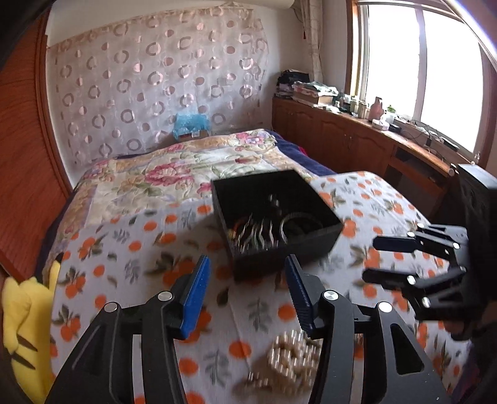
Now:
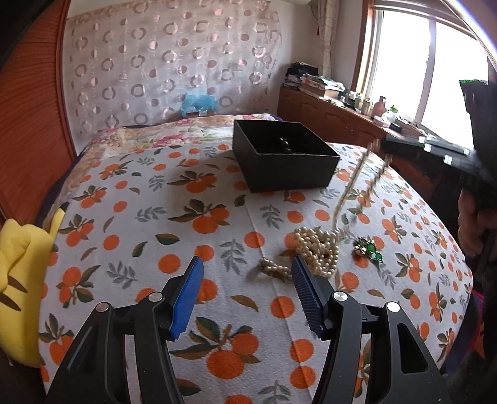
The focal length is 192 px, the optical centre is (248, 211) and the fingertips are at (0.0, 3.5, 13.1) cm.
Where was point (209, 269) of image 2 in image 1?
[195, 383]
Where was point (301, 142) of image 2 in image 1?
[296, 193]
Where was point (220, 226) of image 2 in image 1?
[201, 334]
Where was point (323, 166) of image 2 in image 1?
[323, 240]
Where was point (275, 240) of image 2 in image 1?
[263, 347]
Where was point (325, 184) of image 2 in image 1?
[325, 254]
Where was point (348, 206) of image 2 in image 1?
[352, 278]
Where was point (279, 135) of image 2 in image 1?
[269, 190]
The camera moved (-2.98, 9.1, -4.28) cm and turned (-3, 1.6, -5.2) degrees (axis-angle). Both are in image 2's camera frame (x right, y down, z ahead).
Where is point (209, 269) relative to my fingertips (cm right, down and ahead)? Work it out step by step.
In image 1: (195, 383)
Lens distortion: too large to triangulate
Depth by eye ≈ 16.4 cm
Right of the camera ≈ -3.4 cm
Down from the camera ≈ 5.2 cm
From the fingertips = (right, down, depth) - fingertips = (-3.4, 5.2, 16.4) - (0.0, 3.5, 13.1) = (-3.4, 1.7, 3.3) cm
Between the fingers? no
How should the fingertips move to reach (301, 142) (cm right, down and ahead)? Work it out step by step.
In image 1: (296, 193)
Lens distortion: too large to triangulate
Depth by eye ≈ 32.3 cm
Right of the camera ≈ 9.8 cm
Down from the camera ≈ -12.6 cm
From the fingertips = (right, down, depth) - fingertips = (9.8, -12.6, 32.3) - (0.0, 3.5, 13.1) = (9.8, -16.1, 19.2) cm
Between the fingers? no
